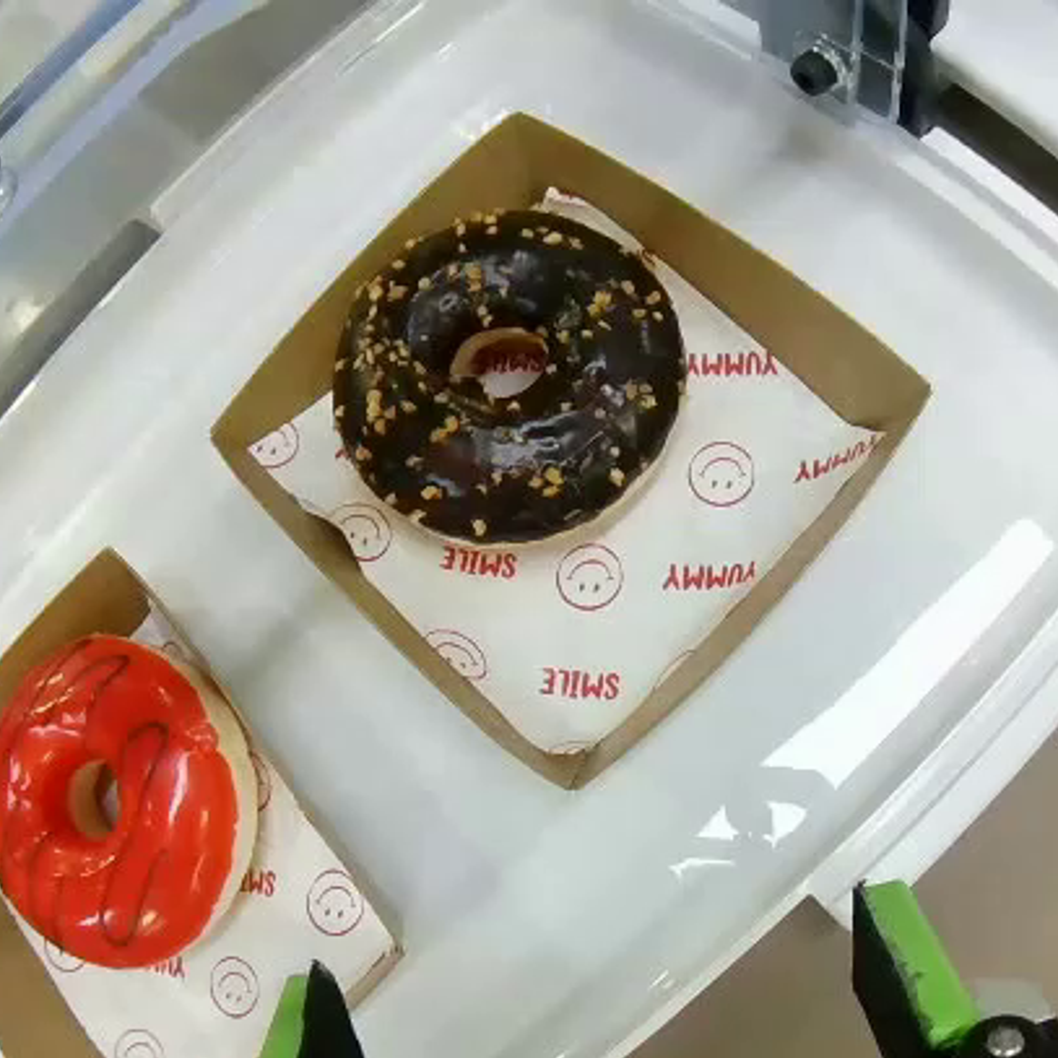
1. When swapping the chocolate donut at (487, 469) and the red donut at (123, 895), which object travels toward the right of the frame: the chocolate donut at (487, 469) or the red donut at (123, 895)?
the red donut
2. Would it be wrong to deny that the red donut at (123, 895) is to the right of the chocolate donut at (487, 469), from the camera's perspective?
no
